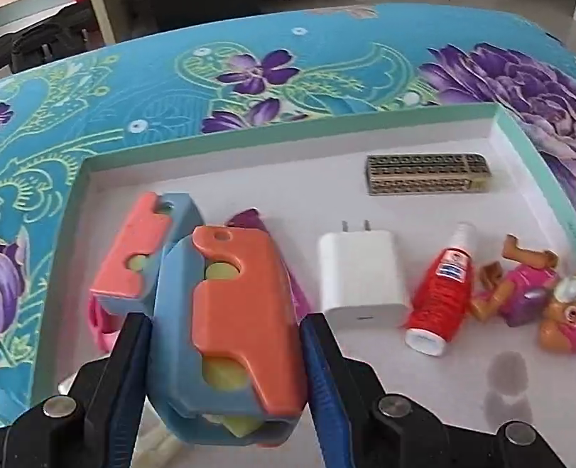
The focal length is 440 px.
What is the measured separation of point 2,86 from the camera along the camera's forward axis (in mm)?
357

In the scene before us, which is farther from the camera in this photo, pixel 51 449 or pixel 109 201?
pixel 109 201

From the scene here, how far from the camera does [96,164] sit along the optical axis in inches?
10.26

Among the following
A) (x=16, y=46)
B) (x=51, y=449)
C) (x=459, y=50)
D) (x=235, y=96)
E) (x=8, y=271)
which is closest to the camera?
(x=51, y=449)

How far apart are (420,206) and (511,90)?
0.535 feet

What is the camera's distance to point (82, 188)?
9.98 inches

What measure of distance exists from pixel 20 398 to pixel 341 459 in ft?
0.649

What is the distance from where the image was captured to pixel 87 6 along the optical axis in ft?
3.726

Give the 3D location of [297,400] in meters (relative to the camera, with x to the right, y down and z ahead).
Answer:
(0.003, 0.040, 0.099)

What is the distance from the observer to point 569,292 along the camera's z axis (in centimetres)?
18.2

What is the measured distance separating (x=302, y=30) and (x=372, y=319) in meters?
0.288

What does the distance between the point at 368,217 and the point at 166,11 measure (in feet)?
3.834

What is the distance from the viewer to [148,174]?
10.79 inches

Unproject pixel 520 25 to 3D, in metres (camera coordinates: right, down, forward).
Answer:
(0.276, -0.229, 0.405)

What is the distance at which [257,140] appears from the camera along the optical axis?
0.271 meters

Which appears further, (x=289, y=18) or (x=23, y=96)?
(x=289, y=18)

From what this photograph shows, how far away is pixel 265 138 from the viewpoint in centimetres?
27.0

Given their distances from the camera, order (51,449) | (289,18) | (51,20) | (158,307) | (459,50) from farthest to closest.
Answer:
(51,20)
(289,18)
(459,50)
(158,307)
(51,449)

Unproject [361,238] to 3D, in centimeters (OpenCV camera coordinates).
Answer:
(3.7, 0.3, 21.3)

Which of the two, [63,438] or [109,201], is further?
[109,201]

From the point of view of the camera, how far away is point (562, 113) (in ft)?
1.004

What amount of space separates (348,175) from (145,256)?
139 millimetres

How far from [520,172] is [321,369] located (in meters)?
0.233
